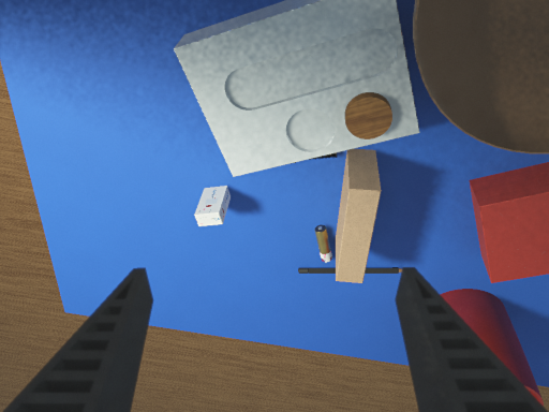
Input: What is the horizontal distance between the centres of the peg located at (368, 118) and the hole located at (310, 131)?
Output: Roughly 5.6 cm.
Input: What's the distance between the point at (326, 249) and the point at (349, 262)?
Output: Roughly 7.7 cm.
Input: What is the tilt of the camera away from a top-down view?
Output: Roughly 38°.
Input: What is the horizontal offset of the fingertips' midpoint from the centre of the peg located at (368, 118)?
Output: Roughly 11.2 cm.
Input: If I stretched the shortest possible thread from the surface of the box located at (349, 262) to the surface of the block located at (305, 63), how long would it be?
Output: Roughly 2.0 cm.
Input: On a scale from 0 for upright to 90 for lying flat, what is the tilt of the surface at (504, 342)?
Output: Roughly 2°.
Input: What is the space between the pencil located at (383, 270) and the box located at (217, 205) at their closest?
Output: Roughly 13.7 cm.
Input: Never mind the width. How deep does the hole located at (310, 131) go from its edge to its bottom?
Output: Roughly 0.5 cm.
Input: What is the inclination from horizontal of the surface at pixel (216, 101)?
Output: Roughly 0°.
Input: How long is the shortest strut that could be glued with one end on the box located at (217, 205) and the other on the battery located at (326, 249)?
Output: Roughly 10.7 cm.
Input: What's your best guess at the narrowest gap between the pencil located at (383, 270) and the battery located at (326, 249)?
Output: Roughly 2.0 cm.
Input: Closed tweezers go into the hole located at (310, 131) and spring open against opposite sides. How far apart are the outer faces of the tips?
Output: Roughly 4.7 cm.
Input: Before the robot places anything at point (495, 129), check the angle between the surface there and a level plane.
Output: Roughly 71°.
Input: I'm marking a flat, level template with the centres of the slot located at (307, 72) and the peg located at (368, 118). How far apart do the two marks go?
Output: Roughly 6.8 cm.
